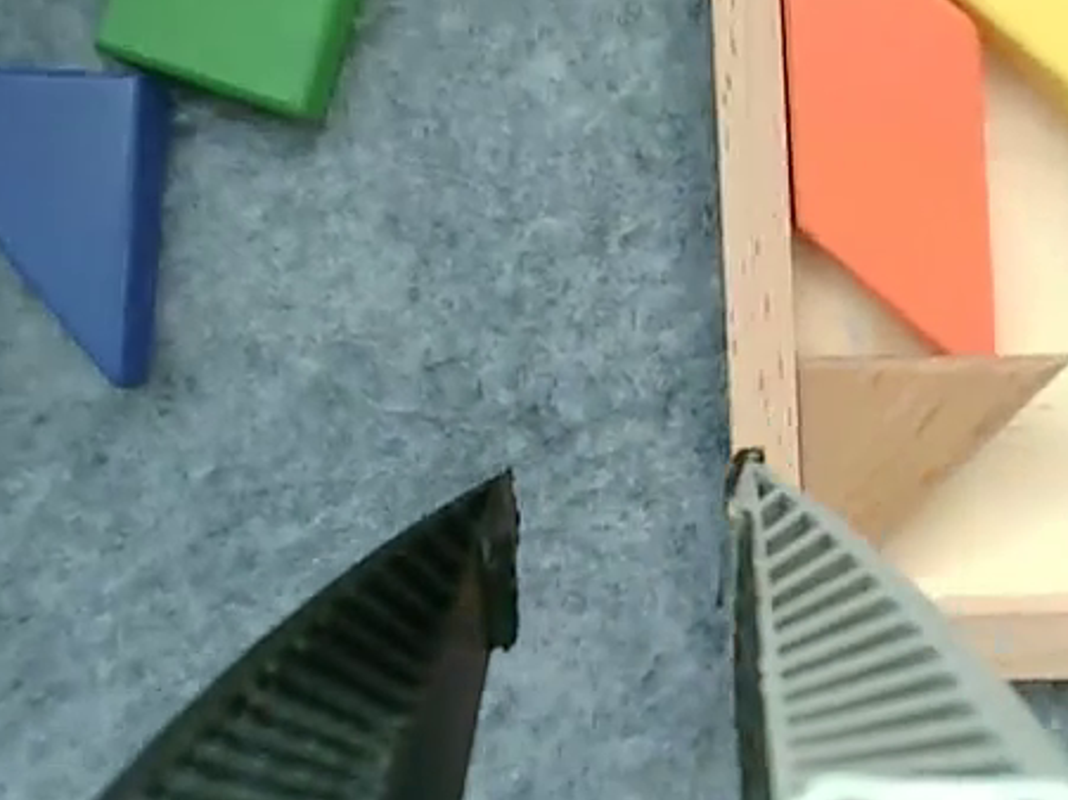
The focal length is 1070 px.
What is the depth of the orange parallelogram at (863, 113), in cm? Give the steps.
Real size ≈ 2.5 cm
Edge pixels: (789, 117), (983, 109)
Size in the image = √((983 − 789)² + (117 − 109)²) = 194 px
Distance = focal length × real size ÷ size in the image = 1070 × 2.5 ÷ 194 = 13.8 cm
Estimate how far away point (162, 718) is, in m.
0.171
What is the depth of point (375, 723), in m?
0.090
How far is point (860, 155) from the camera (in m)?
0.146
